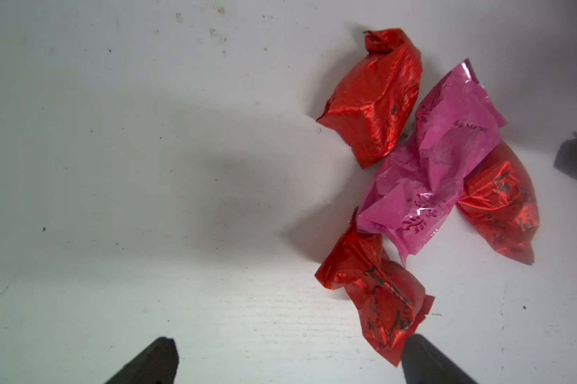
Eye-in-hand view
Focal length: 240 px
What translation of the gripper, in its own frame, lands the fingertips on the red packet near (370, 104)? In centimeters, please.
Measured from the fingertips in the end effector's frame, the red packet near (370, 104) lies 4.8 centimeters to the right, 7.6 centimeters up and 9.7 centimeters forward.
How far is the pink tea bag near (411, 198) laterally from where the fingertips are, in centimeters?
Best guess: 7.1 centimeters to the right.
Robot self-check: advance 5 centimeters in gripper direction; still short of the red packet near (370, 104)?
Yes
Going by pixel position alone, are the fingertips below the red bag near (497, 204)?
Yes.
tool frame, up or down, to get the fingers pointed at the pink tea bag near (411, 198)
In the end effector's frame, pointing straight at the pink tea bag near (411, 198) requires the gripper to move up.
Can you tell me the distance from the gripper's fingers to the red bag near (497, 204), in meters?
The fingertips are 0.179 meters from the red bag near (497, 204).
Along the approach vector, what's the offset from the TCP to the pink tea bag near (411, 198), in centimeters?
Close to 7.1 centimeters.
